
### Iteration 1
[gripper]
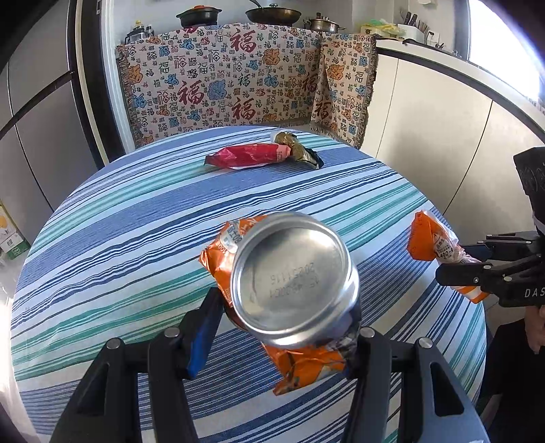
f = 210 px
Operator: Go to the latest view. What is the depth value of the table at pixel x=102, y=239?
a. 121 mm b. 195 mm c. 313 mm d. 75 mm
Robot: b

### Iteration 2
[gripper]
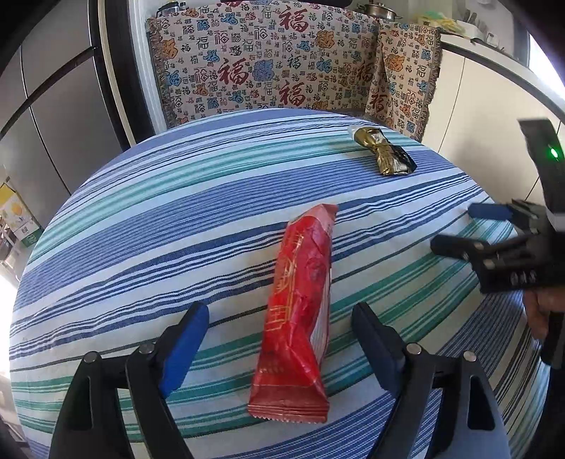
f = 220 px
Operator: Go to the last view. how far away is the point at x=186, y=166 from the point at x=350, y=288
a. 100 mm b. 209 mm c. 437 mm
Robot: b
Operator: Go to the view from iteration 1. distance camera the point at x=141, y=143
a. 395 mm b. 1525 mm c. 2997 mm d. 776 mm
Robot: d
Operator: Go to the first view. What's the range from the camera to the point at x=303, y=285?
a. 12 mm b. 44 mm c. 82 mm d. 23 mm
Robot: c
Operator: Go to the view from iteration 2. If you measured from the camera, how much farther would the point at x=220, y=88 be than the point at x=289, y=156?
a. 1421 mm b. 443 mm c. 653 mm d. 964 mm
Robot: b
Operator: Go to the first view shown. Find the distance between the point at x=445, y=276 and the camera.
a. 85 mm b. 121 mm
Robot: b
